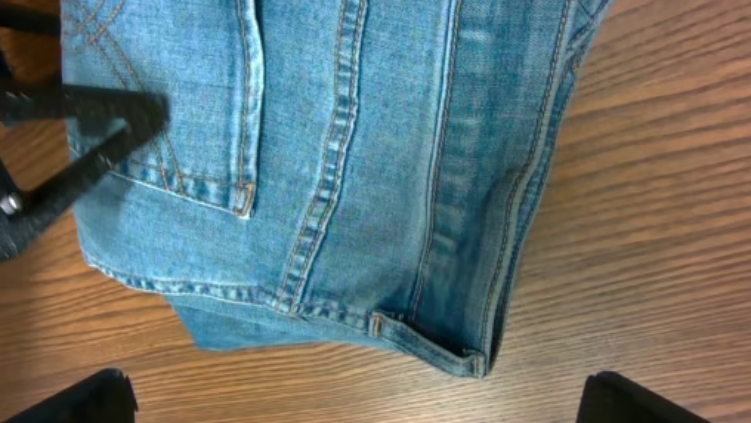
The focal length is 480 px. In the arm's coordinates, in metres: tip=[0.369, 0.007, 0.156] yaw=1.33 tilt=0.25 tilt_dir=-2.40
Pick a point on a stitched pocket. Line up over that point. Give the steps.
Stitched pocket: pixel (161, 36)
Going straight down, the gripper lands at: (419, 213)
Error right in the picture ≈ -0.104 m
Error up in the picture ≈ 0.075 m
Picture right, in the arm's axes = (cos(yaw), sin(yaw)) = (cos(1.33), sin(1.33)) = (0.238, 0.971)
Picture up, in the arm's axes = (-sin(yaw), cos(yaw)) = (-0.971, 0.238)
Move = error right × picture right + error up × picture up = -0.104 × (0.238, 0.971) + 0.075 × (-0.971, 0.238) = (-0.098, -0.083) m
Goal = tip + move = (0.369, 0.007) + (-0.098, -0.083) = (0.271, -0.076) m
Distance to move = √((-0.098)² + (-0.083)²) = 0.128 m
Lined up before moving (within 0.02 m)? 0.128 ≥ 0.02, so no
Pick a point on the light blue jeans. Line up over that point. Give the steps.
Light blue jeans: pixel (320, 212)
Going straight down, the gripper lands at: (419, 213)
Error right in the picture ≈ -0.045 m
Error up in the picture ≈ 0.000 m
Picture right, in the arm's axes = (cos(yaw), sin(yaw)) = (cos(1.33), sin(1.33)) = (0.238, 0.971)
Picture up, in the arm's axes = (-sin(yaw), cos(yaw)) = (-0.971, 0.238)
Move = error right × picture right + error up × picture up = -0.045 × (0.238, 0.971) + 0.000 × (-0.971, 0.238) = (-0.011, -0.044) m
Goal = tip + move = (0.369, 0.007) + (-0.011, -0.044) = (0.358, -0.037) m
Distance to move = √((-0.011)² + (-0.044)²) = 0.045 m
Lined up before moving (within 0.02 m)? 0.045 ≥ 0.02, so no
